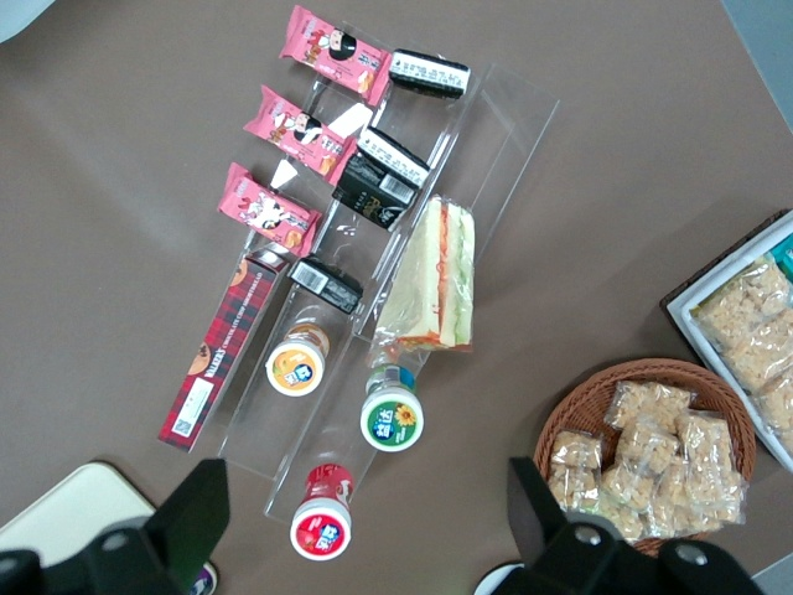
- Is the sandwich on the left or right of the gripper as seen in the photo?
- right
- For the gripper to line up with the sandwich, what vertical move in the tool frame is needed?
- up by 1.7 cm
- Compute the depth of the sandwich in camera coordinates.
- 37.2 cm
